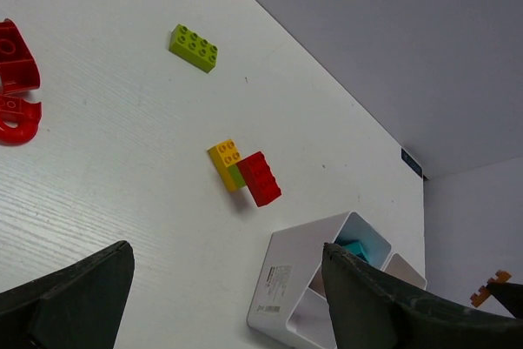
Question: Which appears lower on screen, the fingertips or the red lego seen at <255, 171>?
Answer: The fingertips are lower in the image.

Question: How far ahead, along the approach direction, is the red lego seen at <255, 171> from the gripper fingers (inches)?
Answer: 8.8 in more.

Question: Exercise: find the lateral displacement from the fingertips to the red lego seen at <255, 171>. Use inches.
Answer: Close to 1.0 in to the right.

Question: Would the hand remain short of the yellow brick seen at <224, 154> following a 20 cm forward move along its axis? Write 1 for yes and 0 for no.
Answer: 1

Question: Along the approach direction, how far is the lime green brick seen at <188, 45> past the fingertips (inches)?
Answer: Still 14.6 in.

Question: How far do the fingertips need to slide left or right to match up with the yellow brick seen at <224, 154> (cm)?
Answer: Looks like 1.5 cm to the left.

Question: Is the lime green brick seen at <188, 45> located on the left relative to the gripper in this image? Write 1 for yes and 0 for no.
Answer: 1

